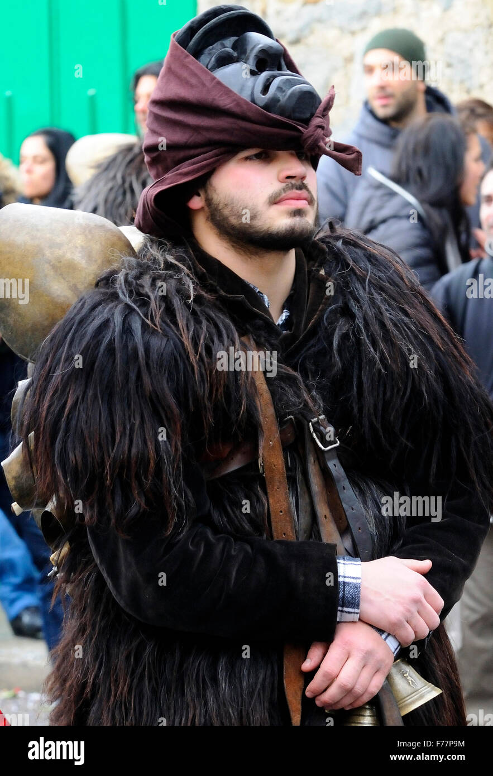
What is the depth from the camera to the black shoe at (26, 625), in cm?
867.2
